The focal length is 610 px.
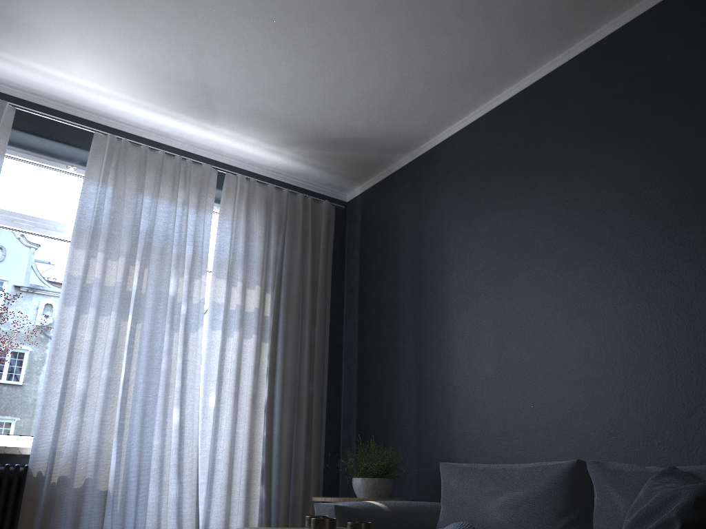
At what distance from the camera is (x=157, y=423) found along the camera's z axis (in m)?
3.61

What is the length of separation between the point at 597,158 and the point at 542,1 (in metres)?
0.84

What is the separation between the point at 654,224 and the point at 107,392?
3.02m

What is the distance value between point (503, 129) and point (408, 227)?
38.7 inches

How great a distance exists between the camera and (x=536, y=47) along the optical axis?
11.2 feet

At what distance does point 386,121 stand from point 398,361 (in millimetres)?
1623

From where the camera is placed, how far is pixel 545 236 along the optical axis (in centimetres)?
331

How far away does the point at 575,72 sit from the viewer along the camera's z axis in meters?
3.36

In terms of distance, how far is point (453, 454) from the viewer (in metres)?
3.54

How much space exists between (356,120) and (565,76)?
1.36 m

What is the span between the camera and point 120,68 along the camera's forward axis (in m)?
3.65

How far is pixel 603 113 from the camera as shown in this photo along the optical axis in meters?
3.15

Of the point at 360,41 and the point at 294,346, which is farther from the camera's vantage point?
the point at 294,346

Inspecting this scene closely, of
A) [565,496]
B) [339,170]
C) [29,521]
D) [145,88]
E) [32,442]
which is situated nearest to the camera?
[565,496]

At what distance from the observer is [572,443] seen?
2905mm

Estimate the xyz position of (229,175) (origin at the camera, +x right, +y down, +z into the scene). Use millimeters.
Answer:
(-883, -707, 4364)

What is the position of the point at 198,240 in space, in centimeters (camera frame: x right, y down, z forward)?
(-102, -23, 406)

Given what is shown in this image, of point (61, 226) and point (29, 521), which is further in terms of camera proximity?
point (61, 226)

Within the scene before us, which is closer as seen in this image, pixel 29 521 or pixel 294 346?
pixel 29 521

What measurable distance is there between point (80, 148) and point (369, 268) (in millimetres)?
2172

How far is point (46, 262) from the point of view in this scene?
3.90 metres

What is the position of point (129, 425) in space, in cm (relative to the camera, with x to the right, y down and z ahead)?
(-128, 87, 350)

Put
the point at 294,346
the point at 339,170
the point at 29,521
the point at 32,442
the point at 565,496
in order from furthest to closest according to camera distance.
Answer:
the point at 339,170, the point at 294,346, the point at 32,442, the point at 29,521, the point at 565,496
